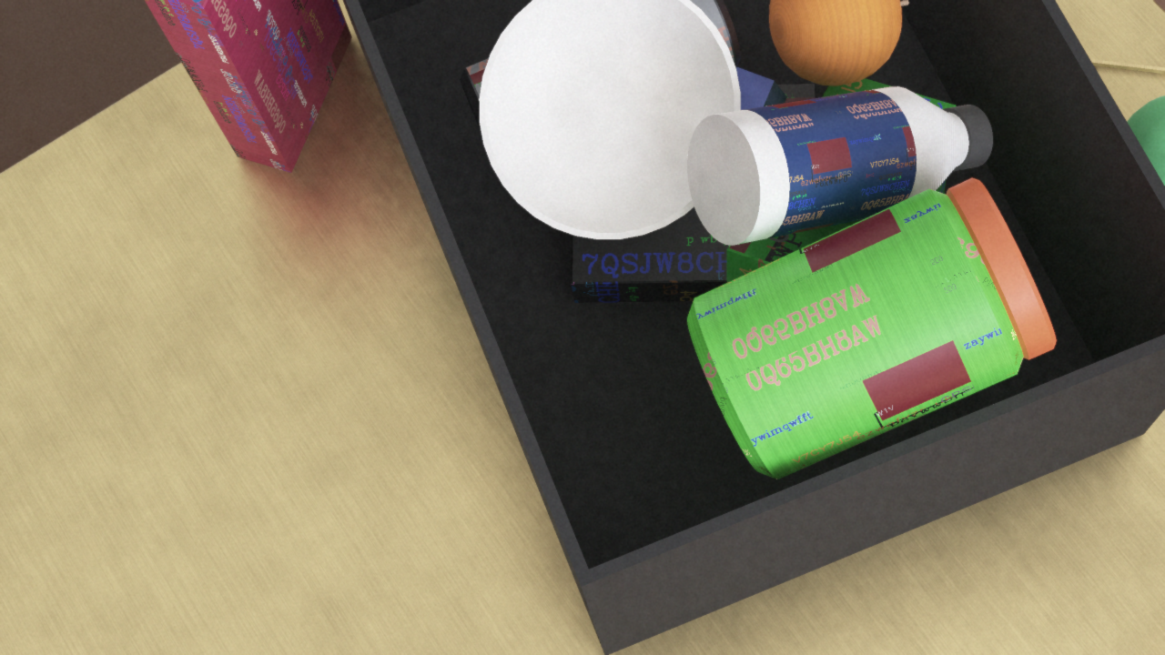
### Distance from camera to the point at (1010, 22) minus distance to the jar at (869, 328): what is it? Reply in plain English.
130 mm.

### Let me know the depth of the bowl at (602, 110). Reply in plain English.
Estimated at 808 mm.

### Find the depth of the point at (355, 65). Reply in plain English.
It's about 973 mm away.

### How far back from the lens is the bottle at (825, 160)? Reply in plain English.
The camera is 724 mm from the bottle at (825, 160).

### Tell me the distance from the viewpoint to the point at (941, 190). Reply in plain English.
Looks like 873 mm.

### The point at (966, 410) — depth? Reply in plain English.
871 mm.

